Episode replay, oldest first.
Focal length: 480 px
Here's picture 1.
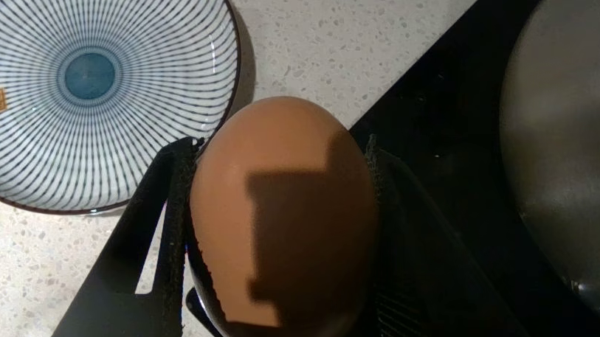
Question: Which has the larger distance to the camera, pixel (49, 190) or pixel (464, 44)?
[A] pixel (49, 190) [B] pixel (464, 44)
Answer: [B]

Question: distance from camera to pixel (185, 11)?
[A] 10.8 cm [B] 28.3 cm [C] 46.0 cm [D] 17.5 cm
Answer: [B]

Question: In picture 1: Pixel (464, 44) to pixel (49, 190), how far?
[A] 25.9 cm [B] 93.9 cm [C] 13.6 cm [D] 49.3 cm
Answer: [A]

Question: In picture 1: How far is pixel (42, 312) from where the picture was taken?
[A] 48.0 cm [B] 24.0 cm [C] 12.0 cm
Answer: [B]

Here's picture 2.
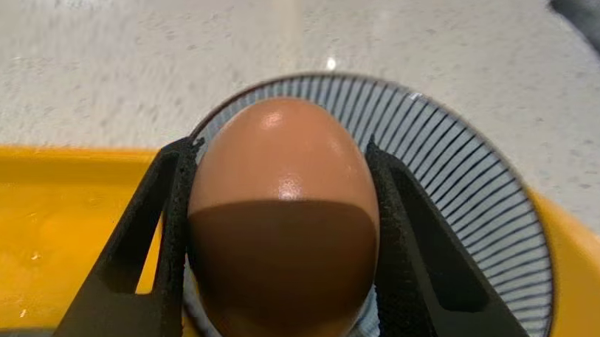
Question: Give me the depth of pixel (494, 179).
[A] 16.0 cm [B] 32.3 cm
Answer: [A]

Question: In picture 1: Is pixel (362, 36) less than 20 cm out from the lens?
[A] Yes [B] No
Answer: [B]

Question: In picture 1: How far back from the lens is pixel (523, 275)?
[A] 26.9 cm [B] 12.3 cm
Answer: [A]

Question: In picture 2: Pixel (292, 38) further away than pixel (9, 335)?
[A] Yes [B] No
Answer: [A]

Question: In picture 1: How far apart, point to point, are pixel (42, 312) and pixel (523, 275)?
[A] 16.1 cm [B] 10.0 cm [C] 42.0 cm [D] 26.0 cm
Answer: [D]

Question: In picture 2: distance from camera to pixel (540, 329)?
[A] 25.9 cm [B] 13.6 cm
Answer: [B]

